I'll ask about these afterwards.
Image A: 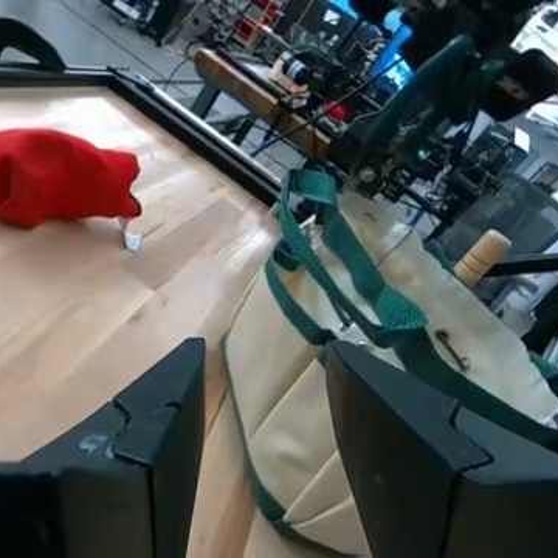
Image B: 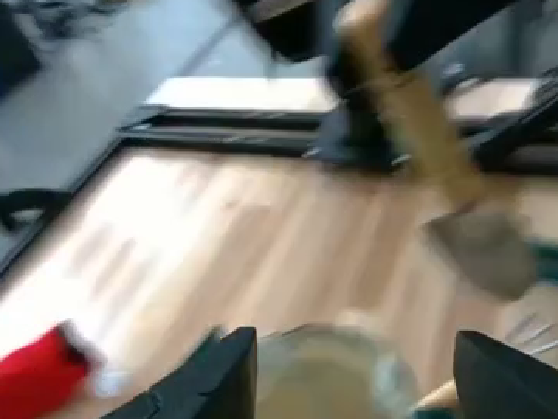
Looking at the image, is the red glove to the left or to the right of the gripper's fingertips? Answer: left
